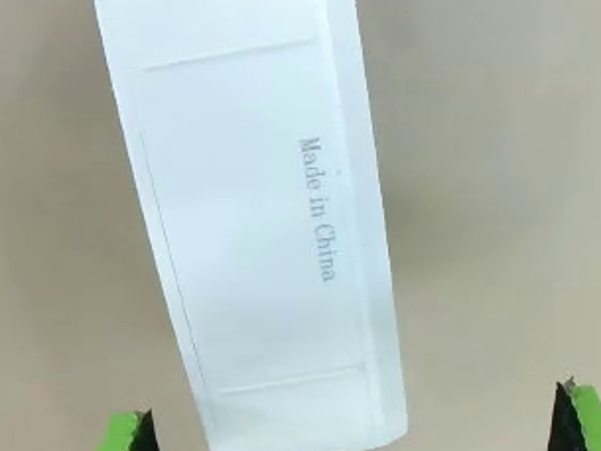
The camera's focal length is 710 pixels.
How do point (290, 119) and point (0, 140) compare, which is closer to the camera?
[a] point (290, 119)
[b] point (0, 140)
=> [a] point (290, 119)
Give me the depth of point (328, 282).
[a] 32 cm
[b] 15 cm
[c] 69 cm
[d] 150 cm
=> [b] 15 cm
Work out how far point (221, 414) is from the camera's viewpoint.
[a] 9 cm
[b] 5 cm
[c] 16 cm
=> [c] 16 cm
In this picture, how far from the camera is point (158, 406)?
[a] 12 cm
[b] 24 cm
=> [b] 24 cm
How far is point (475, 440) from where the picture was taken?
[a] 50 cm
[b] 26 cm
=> [b] 26 cm
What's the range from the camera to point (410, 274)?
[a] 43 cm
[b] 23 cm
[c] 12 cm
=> [b] 23 cm
